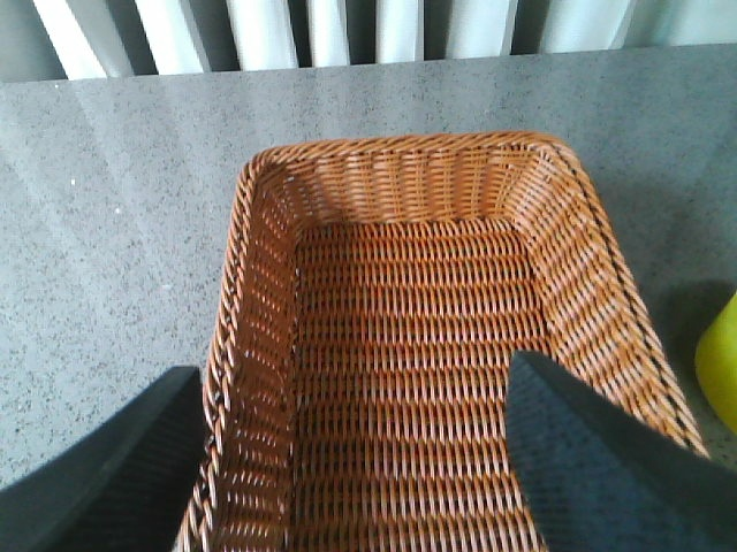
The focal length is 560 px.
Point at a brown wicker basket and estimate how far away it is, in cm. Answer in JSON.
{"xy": [393, 263], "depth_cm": 41.9}
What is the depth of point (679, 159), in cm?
50.8
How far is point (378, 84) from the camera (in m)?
0.59
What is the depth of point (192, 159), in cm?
52.3
